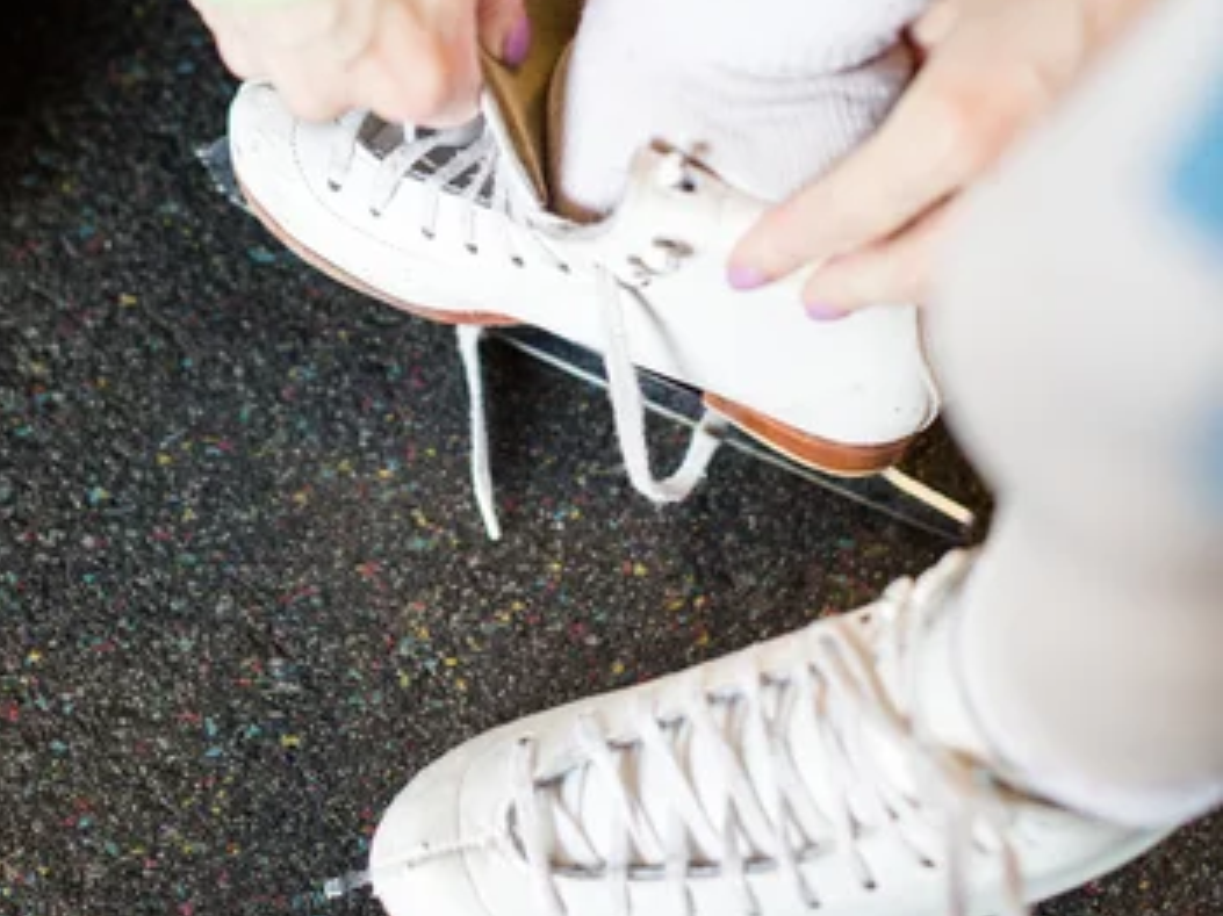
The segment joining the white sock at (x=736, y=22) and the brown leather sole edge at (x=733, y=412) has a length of 7 in.
